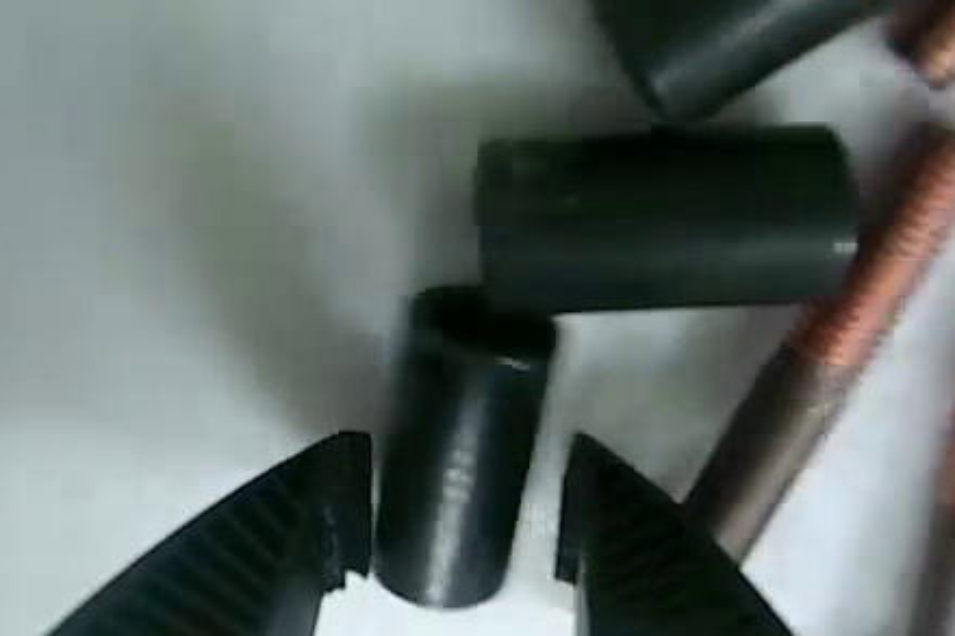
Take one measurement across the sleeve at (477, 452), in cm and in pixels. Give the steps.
True size ~ 1.9 cm
Endpoints: (384, 434), (531, 463)
Size in pixels = sqrt((531 - 384)**2 + (463 - 434)**2) = 150 px
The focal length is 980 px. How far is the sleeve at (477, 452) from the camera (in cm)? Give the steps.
Depth = focal length * true size / size in pixels = 980 * 1.9 / 150 = 12.4 cm
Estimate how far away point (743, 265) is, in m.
0.10
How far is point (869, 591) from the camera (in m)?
0.14
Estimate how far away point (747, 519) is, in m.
0.12
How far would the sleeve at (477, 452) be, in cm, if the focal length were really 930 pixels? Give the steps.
Depth = focal length * true size / size in pixels = 930 * 1.9 / 150 = 11.8 cm
